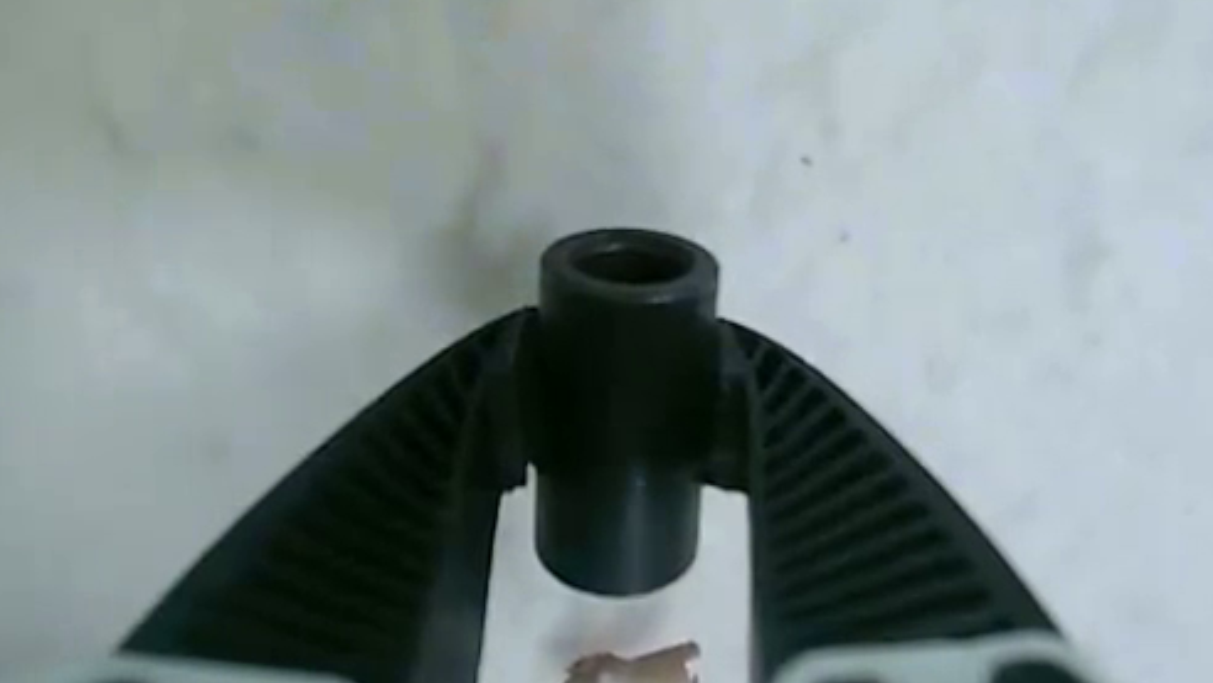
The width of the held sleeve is 1.9 centimetres.
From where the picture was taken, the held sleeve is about 11.5 centimetres away.
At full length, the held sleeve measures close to 4.0 centimetres.
